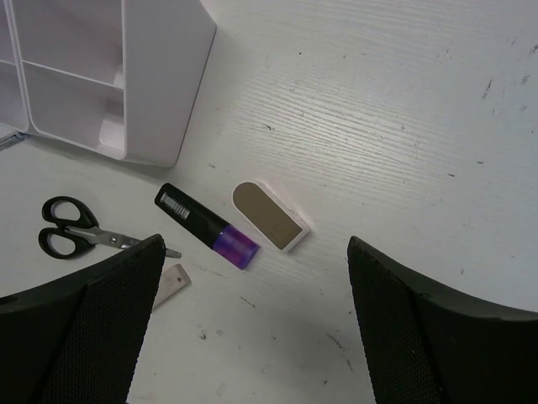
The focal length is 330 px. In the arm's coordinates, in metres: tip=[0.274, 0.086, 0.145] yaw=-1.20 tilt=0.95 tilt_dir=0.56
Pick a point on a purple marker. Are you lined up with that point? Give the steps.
Purple marker: at (204, 225)
Going straight down, the gripper lands at: (295, 233)
Error right in the picture ≈ -0.082 m
Error up in the picture ≈ 0.004 m
Picture right, in the arm's axes = (cos(yaw), sin(yaw)) = (cos(-1.20), sin(-1.20)) = (0.362, -0.932)
Picture up, in the arm's axes = (-sin(yaw), cos(yaw)) = (0.932, 0.362)
Move = error right * picture right + error up * picture up = -0.082 * (0.362, -0.932) + 0.004 * (0.932, 0.362) = (-0.026, 0.078) m
Goal = tip + move = (0.274, 0.086) + (-0.026, 0.078) = (0.248, 0.164) m
Length of the move = sqrt((-0.026)^2 + 0.078^2) = 0.082 m
Lined up (within 0.02 m)? 0.082 >= 0.02, so no
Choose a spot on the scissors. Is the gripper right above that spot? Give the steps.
Scissors: at (82, 231)
Going straight down, the gripper lands at: (295, 233)
Error right in the picture ≈ -0.221 m
Error up in the picture ≈ -0.004 m
Picture right, in the arm's axes = (cos(yaw), sin(yaw)) = (cos(-1.20), sin(-1.20)) = (0.362, -0.932)
Picture up, in the arm's axes = (-sin(yaw), cos(yaw)) = (0.932, 0.362)
Move = error right * picture right + error up * picture up = -0.221 * (0.362, -0.932) + (-0.004) * (0.932, 0.362) = (-0.084, 0.205) m
Goal = tip + move = (0.274, 0.086) + (-0.084, 0.205) = (0.190, 0.291) m
Length of the move = sqrt((-0.084)^2 + 0.205^2) = 0.222 m
Lined up (within 0.02 m)? 0.222 >= 0.02, so no
